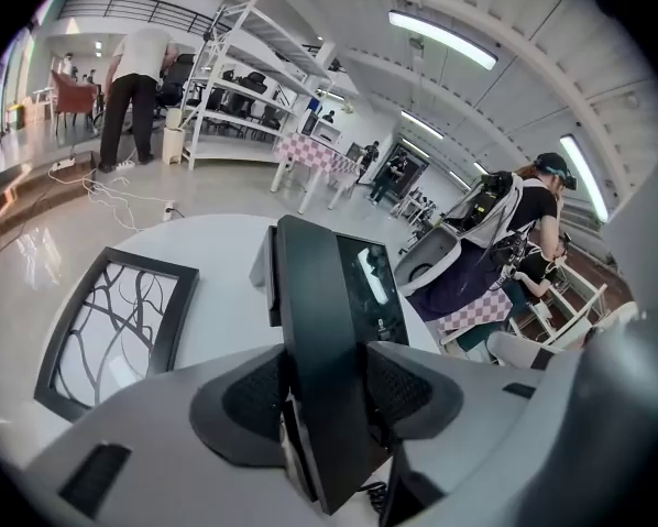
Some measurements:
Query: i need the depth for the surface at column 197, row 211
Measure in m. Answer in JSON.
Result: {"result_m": 1.08}
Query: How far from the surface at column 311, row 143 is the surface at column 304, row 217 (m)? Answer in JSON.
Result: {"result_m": 0.79}
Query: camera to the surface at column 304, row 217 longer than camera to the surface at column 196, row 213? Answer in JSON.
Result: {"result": true}
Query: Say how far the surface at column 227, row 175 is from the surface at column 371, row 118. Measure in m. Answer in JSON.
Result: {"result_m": 4.72}
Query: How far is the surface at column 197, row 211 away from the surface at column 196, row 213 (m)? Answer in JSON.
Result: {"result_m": 0.03}
